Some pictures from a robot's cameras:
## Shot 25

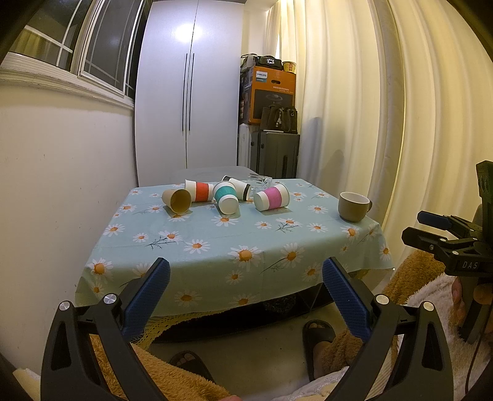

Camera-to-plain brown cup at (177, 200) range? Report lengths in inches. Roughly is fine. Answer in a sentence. The plain brown cup at (177, 200) is at a depth of 20 in.
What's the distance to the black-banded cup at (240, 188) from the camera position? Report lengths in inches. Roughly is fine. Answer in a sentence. The black-banded cup at (240, 188) sits 24 in from the camera.
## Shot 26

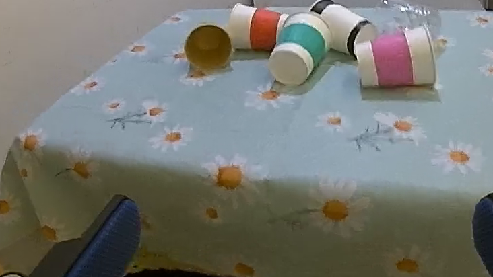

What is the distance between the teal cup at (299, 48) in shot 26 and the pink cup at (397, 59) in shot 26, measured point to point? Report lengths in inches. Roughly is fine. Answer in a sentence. The estimated distance from the pink cup at (397, 59) in shot 26 to the teal cup at (299, 48) in shot 26 is 5 in.
